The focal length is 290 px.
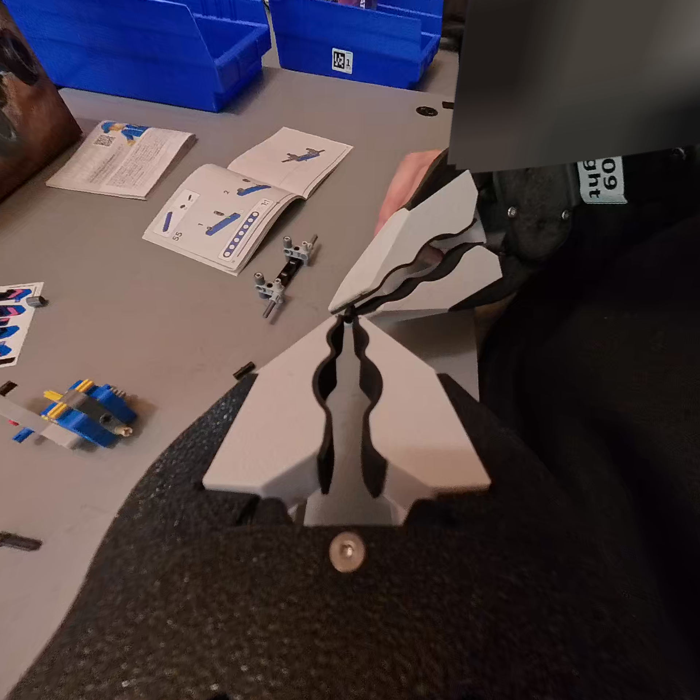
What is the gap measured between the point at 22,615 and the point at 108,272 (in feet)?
0.742

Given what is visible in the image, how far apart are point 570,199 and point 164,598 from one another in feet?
0.792

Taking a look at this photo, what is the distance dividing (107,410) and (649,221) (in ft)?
1.144

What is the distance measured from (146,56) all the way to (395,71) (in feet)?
1.329

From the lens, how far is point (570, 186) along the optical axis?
17.2 cm

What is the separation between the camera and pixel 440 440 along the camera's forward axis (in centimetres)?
7.4

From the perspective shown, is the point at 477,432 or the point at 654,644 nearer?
the point at 477,432

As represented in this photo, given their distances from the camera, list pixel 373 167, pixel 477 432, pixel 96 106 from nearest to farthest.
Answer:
pixel 477 432 < pixel 373 167 < pixel 96 106

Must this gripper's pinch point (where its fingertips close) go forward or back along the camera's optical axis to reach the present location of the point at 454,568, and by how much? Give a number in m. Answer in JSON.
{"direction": "back", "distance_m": 0.105}

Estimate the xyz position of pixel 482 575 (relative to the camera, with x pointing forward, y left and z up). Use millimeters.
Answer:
(47, -21, -36)

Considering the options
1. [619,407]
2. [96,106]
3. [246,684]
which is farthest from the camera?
[96,106]

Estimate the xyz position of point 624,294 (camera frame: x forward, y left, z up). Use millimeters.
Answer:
(184, -172, 35)

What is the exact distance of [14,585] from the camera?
143 millimetres

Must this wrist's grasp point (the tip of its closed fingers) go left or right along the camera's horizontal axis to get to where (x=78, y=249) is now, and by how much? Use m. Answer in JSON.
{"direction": "left", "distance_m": 0.241}

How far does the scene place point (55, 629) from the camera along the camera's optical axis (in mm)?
136

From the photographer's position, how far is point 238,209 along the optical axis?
27.8 cm

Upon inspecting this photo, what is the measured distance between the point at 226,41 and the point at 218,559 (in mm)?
723

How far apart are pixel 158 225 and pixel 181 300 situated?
0.096 metres

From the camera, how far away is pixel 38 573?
0.146 meters

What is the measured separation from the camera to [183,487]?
2.50 inches

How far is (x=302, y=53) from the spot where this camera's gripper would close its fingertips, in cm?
69.1

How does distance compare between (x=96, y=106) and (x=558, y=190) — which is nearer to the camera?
(x=558, y=190)

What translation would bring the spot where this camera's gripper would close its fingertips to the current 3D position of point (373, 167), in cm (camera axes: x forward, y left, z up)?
(21.4, -2.9, 21.4)

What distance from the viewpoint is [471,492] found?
6.4 cm

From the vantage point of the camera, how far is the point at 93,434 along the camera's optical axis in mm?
162

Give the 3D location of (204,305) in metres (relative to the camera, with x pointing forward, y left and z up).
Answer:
(0.239, 0.118, 0.036)

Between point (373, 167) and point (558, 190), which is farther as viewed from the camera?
point (373, 167)
